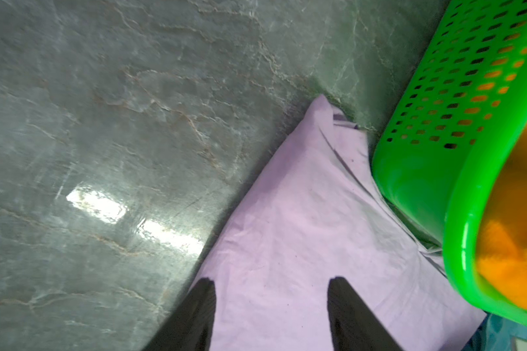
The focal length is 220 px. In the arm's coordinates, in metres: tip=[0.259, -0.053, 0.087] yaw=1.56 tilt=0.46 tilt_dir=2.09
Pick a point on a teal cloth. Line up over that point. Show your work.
Teal cloth: at (487, 349)
Spot straight below the gripper: (228, 215)
Gap right in the image ≈ 0.340 m
Gap up in the image ≈ -0.232 m
Image right, in the arm's axes = (cos(yaw), sin(yaw)) = (cos(1.56), sin(1.56)) = (0.011, 1.000)
Image up, in the arm's axes = (-sin(yaw), cos(yaw)) = (-1.000, 0.011)
Move = gap right × image right + gap up × image up = 0.340 × (0.011, 1.000) + (-0.232) × (-1.000, 0.011) = (0.236, 0.337) m
New position = tip + move = (0.259, -0.053) + (0.236, 0.337) = (0.495, 0.284) m
Length of the move = √(0.236² + 0.337²) = 0.411 m
Lined up to begin with (within 0.02 m)? 0.411 ≥ 0.02, so no
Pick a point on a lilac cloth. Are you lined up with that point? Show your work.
Lilac cloth: at (312, 227)
Spot straight below the gripper: (228, 215)
Gap right in the image ≈ 0.064 m
Gap up in the image ≈ -0.015 m
Image right, in the arm's axes = (cos(yaw), sin(yaw)) = (cos(1.56), sin(1.56)) = (0.011, 1.000)
Image up, in the arm's axes = (-sin(yaw), cos(yaw)) = (-1.000, 0.011)
Move = gap right × image right + gap up × image up = 0.064 × (0.011, 1.000) + (-0.015) × (-1.000, 0.011) = (0.016, 0.064) m
New position = tip + move = (0.259, -0.053) + (0.016, 0.064) = (0.275, 0.011) m
Length of the move = √(0.016² + 0.064²) = 0.066 m
Lined up (within 0.02 m)? 0.066 ≥ 0.02, so no
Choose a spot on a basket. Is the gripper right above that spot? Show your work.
Basket: at (507, 31)
Spot straight below the gripper: (228, 215)
Gap right in the image ≈ 0.157 m
Gap up in the image ≈ 0.112 m
Image right, in the arm's axes = (cos(yaw), sin(yaw)) = (cos(1.56), sin(1.56)) = (0.011, 1.000)
Image up, in the arm's axes = (-sin(yaw), cos(yaw)) = (-1.000, 0.011)
Move = gap right × image right + gap up × image up = 0.157 × (0.011, 1.000) + 0.112 × (-1.000, 0.011) = (-0.110, 0.158) m
New position = tip + move = (0.259, -0.053) + (-0.110, 0.158) = (0.149, 0.105) m
Length of the move = √((-0.110)² + 0.158²) = 0.193 m
Lined up (within 0.02 m)? 0.193 ≥ 0.02, so no
